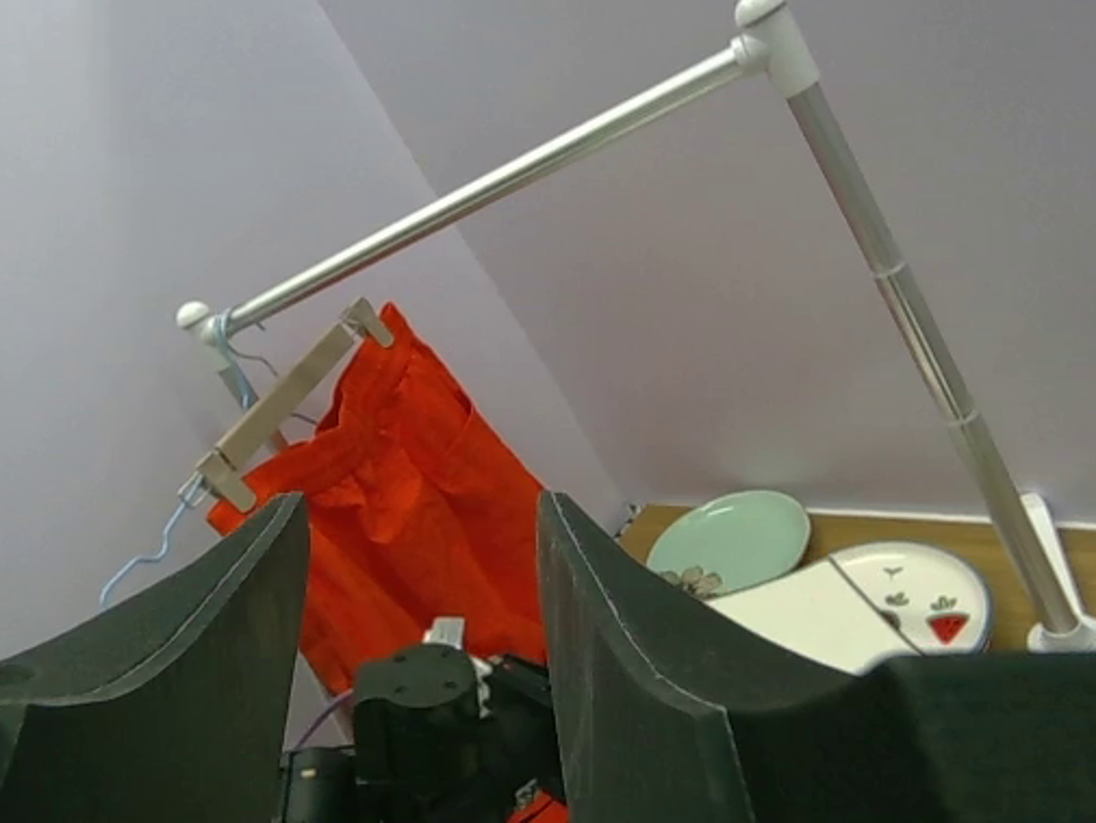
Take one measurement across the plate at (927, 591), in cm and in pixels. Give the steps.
True size ≈ 8.7 cm
Edges: (889, 620), (954, 555)
Apparent size = √((954 - 889)² + (620 - 555)²) = 92 px
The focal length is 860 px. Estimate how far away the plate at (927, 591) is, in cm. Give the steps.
Distance = focal length · true size / apparent size = 860 · 8.7 / 92 = 81.3 cm
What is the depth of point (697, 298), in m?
0.928
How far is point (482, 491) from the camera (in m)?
0.867
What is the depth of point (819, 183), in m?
0.753
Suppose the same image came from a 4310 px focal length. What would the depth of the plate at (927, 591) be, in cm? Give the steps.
Distance = focal length · true size / apparent size = 4310 · 8.7 / 92 = 407.6 cm
